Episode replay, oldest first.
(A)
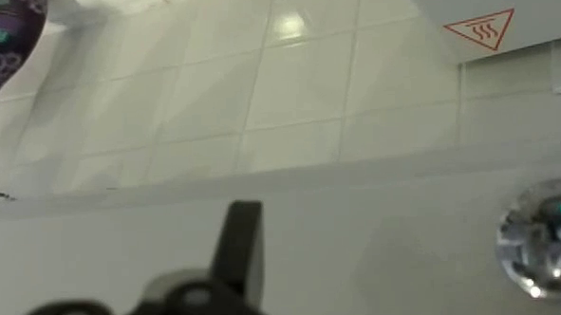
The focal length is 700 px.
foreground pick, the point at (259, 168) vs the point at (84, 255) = point at (84, 255)
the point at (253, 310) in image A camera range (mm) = 113
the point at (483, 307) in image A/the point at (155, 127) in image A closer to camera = point at (483, 307) in image A
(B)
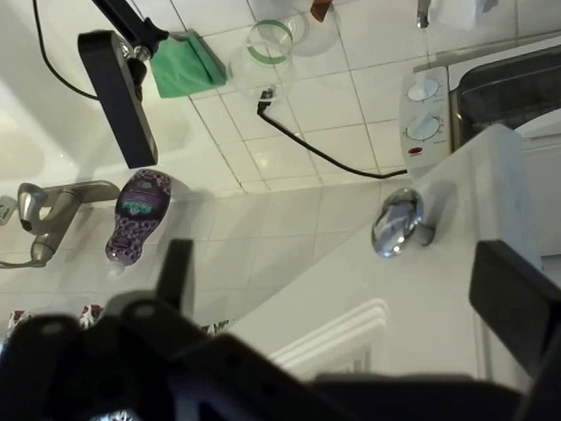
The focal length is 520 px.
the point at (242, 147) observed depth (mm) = 985
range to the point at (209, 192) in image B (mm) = 1116
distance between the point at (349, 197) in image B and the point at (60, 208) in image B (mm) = 653
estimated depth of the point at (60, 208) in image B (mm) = 1162
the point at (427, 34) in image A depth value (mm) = 680
